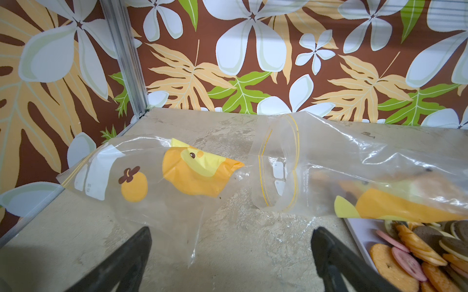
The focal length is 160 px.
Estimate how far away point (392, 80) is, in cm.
44.1
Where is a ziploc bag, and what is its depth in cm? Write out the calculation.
Position in the image: (324, 170)
Edge pixels: (356, 217), (360, 133)
Size in pixels = sqrt((360 - 356)^2 + (217 - 133)^2) = 84 px
Physical size: about 9.2 cm
Depth = focal length * physical size / size in pixels = 160 * 9.2 / 84 = 17.5 cm
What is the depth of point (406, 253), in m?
0.175
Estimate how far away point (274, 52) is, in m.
0.424
